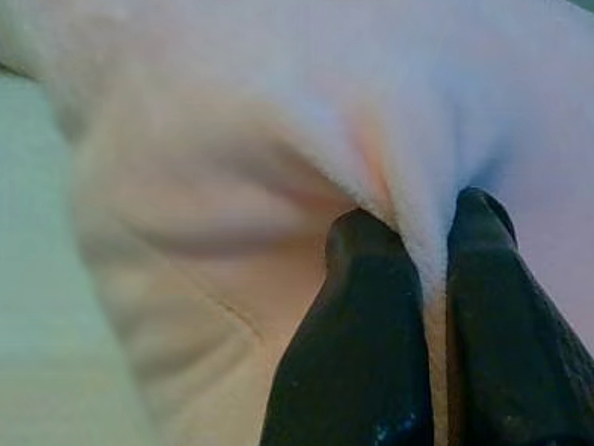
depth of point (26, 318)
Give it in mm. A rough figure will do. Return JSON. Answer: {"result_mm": 493}
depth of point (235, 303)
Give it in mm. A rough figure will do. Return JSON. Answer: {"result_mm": 125}
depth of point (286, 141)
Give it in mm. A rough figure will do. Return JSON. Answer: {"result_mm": 101}
